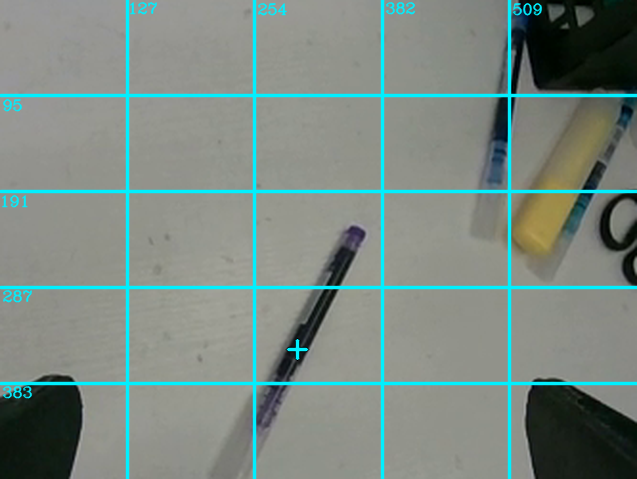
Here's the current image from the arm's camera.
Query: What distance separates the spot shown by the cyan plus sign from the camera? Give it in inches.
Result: 14.0 inches
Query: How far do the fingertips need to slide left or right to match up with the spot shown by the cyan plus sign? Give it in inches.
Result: 0.4 inches to the left
